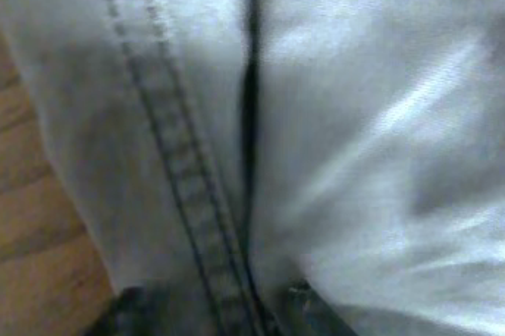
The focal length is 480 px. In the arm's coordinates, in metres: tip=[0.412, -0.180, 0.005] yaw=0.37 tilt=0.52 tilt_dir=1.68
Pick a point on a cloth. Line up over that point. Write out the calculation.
Cloth: at (449, 11)
Where the gripper would land: (210, 299)
Offset right in the image ≈ 0.061 m
Offset up in the image ≈ 0.070 m
Image right, in the arm's axes = (cos(yaw), sin(yaw)) = (cos(0.37), sin(0.37)) = (0.932, 0.362)
Image up, in the arm's axes = (-sin(yaw), cos(yaw)) = (-0.362, 0.932)
Move = offset right · image right + offset up · image up = 0.061 · (0.932, 0.362) + 0.070 · (-0.362, 0.932) = (0.032, 0.087) m
Goal = tip + move = (0.412, -0.180) + (0.032, 0.087) = (0.444, -0.093) m
Length of the move = √(0.032² + 0.087²) = 0.093 m
Lined up before moving (within 0.02 m)? 0.093 ≥ 0.02, so no
